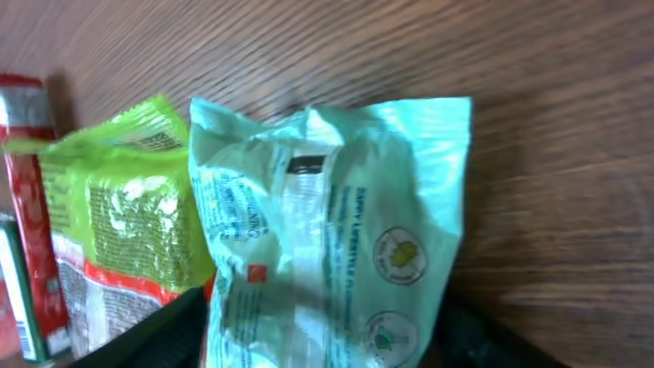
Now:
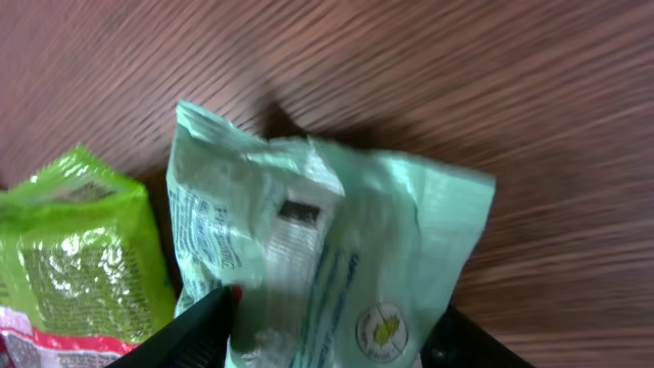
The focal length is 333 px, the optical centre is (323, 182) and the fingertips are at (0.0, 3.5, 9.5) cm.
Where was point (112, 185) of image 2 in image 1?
[181, 138]
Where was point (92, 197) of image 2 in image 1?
[161, 146]
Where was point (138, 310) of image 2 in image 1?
[182, 261]
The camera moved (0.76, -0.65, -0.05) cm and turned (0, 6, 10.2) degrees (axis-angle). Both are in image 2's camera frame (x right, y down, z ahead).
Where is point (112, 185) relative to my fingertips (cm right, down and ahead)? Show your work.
Same point in image 1: (181, 138)
Lens distortion: small
Without the rotation = (181, 138) rotated by (0, -6, -10.2) degrees = (132, 166)
Disparity in x = 132 - 112 = 20 px
Pixels from centre = 132 - 323 = -191 px
Depth = (focal length * move right - pixels from centre * move ahead) / disparity = (333 * 0.76 - (-191) * (-0.05)) / 20 = (253.08 - 9.55) / 20 = 243.53 / 20 = 12.2 cm
Right of the camera = (x - centre x) * depth / focal length = (112 - 323) * 12.2 / 333 = -7.7 cm
Down from the camera = (y - centre y) * depth / focal length = (185 - 182) * 12.2 / 333 = 0.1 cm
From the fingertips = (right, down, depth) - fingertips = (-7.7, 0.1, 12.2) - (0.0, 3.5, 9.5) = (-7.7, -3.4, 2.7) cm
If I closed now, would that point be between the fingertips? no
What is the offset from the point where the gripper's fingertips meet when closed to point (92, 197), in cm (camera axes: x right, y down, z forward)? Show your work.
Same point in image 1: (161, 146)
Lens distortion: small, but the point shifts too little to triangulate reliably
Estimated depth: about 11.9 cm
Right of the camera = (x - centre x) * depth / focal length = (92 - 323) * 11.9 / 333 = -8.3 cm
Down from the camera = (y - centre y) * depth / focal length = (197 - 182) * 11.9 / 333 = 0.5 cm
From the fingertips = (right, down, depth) - fingertips = (-8.3, 0.5, 11.9) - (0.0, 3.5, 9.5) = (-8.3, -3.0, 2.4) cm
If I closed now, would that point be between the fingertips? no
